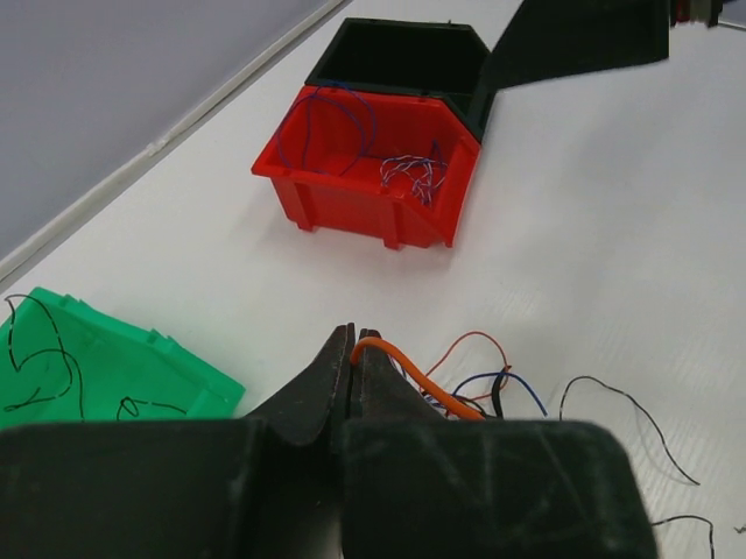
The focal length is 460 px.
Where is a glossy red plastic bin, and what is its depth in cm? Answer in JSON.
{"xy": [328, 150], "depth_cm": 48.9}
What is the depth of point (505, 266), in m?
0.403
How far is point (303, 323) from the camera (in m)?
0.399
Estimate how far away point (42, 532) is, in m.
0.030
